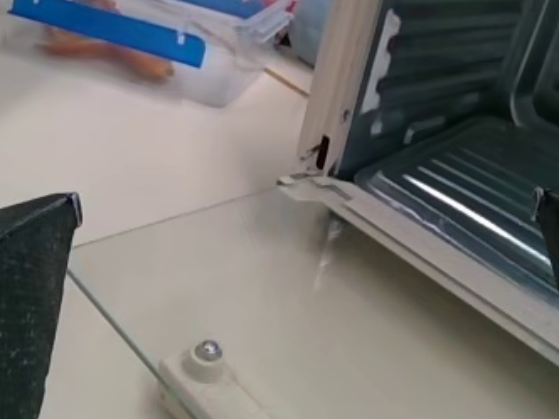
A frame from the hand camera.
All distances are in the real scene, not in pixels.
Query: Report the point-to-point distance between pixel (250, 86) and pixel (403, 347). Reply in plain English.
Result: I get 274 mm.
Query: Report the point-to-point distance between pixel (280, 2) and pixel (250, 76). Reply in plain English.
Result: I get 83 mm.
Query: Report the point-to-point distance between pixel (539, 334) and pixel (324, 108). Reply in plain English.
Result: I get 146 mm.
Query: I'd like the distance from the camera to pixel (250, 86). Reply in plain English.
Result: I'd estimate 521 mm.
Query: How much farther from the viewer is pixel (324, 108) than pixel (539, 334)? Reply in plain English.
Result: Pixel (324, 108) is 69 mm farther back.
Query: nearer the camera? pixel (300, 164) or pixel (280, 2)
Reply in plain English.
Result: That's pixel (300, 164).
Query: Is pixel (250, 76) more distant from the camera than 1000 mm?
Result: no
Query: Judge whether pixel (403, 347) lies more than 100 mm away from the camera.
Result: yes
